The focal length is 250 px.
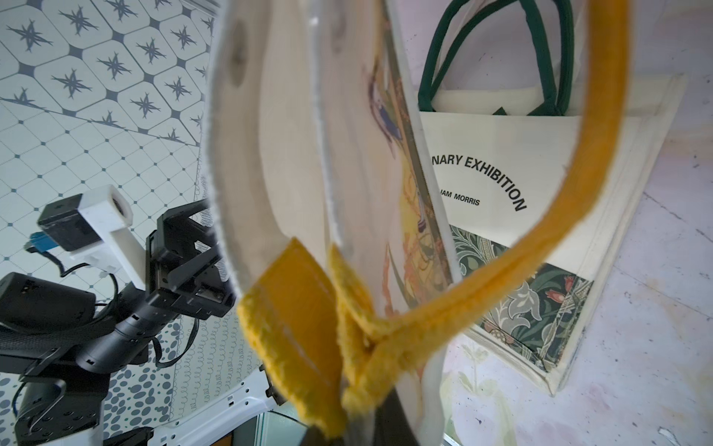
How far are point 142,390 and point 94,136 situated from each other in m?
0.557

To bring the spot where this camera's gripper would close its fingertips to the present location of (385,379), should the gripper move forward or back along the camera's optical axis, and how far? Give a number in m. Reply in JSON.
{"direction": "back", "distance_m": 0.028}

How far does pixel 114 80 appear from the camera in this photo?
52.6cm

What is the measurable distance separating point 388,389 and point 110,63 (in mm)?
770

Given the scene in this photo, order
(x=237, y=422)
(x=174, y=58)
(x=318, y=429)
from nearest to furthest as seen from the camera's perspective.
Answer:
1. (x=318, y=429)
2. (x=237, y=422)
3. (x=174, y=58)

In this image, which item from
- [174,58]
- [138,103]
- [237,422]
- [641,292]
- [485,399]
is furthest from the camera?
[174,58]

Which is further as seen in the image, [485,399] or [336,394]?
[485,399]

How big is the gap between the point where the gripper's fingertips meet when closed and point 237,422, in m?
0.494

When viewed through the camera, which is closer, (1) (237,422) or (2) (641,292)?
(2) (641,292)

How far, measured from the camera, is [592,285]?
0.814 ft

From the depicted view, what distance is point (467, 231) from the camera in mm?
340

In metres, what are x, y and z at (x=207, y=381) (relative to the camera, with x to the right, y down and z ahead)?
(-0.412, 0.431, 0.706)

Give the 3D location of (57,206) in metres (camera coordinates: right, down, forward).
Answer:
(-0.231, -0.008, 0.195)

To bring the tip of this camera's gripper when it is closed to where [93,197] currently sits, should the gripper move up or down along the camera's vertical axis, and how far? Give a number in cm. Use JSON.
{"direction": "up", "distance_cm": 6.6}

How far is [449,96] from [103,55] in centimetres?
69.1

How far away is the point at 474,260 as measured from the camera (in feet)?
1.086

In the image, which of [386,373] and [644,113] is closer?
[386,373]

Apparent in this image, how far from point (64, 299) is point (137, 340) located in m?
0.071

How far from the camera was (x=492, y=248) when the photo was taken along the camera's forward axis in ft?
1.042

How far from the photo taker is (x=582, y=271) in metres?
0.255

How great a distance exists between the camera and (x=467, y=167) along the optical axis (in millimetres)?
342

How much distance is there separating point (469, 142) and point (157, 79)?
682mm

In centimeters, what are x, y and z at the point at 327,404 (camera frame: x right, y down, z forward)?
(-0.7, 4.7, 6.7)

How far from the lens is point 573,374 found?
0.897 feet

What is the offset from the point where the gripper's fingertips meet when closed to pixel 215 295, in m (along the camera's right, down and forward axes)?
(-0.138, 0.022, 0.155)

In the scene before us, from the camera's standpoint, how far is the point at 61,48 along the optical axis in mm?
475
